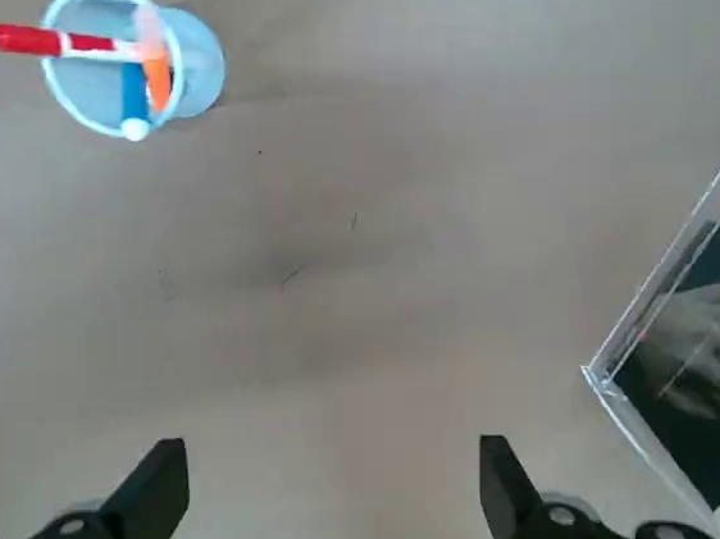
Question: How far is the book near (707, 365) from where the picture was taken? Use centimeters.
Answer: 37.0 centimeters

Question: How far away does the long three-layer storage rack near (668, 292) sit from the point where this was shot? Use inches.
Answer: 16.8 inches

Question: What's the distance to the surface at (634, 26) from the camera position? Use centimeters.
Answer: 35.8 centimeters

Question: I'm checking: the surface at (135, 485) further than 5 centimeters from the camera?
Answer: yep

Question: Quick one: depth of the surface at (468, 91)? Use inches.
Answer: 15.2 inches

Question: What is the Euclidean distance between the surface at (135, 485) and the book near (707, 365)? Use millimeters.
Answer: 406 millimeters

